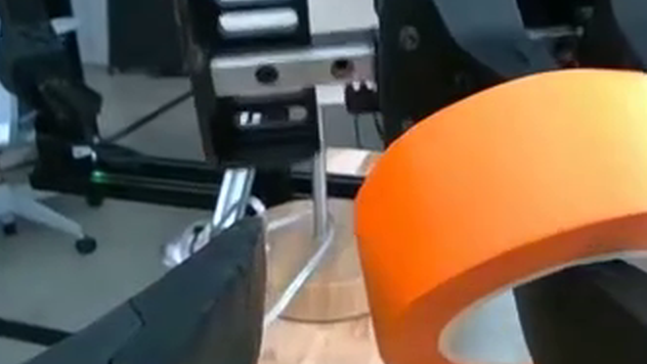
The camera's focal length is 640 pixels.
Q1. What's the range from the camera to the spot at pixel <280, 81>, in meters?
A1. 0.177m

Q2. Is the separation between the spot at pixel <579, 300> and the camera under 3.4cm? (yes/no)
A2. no

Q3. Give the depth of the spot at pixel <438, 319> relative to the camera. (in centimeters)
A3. 9.1cm

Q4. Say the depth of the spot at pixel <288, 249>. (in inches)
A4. 19.5in

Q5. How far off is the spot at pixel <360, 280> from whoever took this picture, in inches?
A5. 18.5in

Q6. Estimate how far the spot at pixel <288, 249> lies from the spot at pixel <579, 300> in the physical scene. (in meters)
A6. 0.417m

